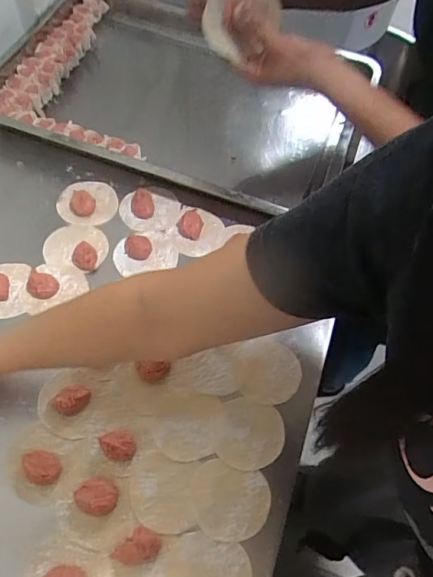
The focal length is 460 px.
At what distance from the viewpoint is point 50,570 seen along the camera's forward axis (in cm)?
44.5

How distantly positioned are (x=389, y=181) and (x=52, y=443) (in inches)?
17.58

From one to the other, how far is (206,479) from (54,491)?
0.162 meters

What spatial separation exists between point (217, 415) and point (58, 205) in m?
0.376

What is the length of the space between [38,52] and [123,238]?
0.397 meters

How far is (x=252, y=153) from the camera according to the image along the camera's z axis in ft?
2.394

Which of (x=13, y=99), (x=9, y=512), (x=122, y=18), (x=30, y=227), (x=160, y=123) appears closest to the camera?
(x=9, y=512)

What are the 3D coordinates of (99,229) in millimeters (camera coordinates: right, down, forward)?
(-166, -84, 647)

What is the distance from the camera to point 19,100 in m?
0.720

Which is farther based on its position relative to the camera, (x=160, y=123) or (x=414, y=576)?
(x=160, y=123)

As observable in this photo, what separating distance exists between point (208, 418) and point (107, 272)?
235mm

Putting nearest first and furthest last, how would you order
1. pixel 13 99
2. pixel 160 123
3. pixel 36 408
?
pixel 36 408 → pixel 13 99 → pixel 160 123

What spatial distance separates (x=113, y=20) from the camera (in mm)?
852

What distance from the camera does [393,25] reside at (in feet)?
3.194

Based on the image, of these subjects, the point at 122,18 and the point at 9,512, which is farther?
the point at 122,18

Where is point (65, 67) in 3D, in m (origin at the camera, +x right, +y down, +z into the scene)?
(-0.254, -0.372, 0.765)

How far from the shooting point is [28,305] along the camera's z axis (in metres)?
0.590

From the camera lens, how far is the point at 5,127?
0.699m

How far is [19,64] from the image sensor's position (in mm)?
751

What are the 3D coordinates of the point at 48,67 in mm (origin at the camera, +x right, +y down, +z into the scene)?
(-275, -364, 748)

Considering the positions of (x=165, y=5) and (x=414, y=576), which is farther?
(x=165, y=5)

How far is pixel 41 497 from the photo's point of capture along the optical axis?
481 mm

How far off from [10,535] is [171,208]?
0.446 m
